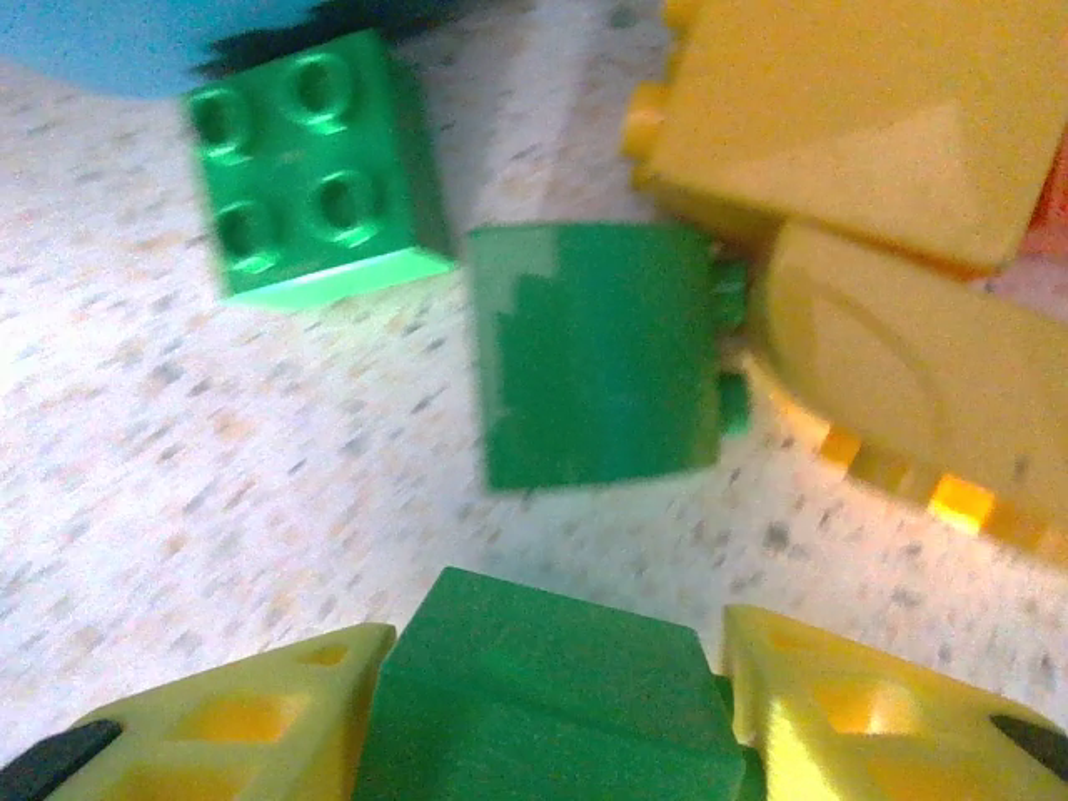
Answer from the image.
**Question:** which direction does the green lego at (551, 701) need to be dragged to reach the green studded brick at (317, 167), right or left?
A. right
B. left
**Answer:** B

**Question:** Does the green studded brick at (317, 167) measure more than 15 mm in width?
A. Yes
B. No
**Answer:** A

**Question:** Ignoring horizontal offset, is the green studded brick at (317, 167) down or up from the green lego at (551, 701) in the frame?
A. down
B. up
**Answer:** B

